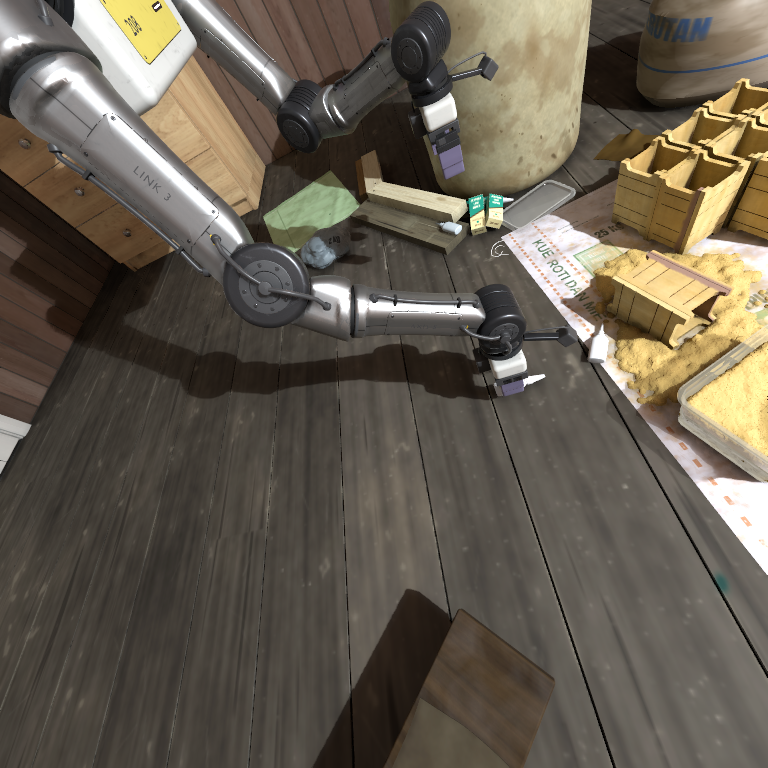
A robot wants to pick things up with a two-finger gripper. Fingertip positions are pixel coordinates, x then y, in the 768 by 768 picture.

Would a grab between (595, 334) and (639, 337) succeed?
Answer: No

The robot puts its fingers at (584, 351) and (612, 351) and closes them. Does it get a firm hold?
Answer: Yes

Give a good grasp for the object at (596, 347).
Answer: [[584, 344], [614, 346]]

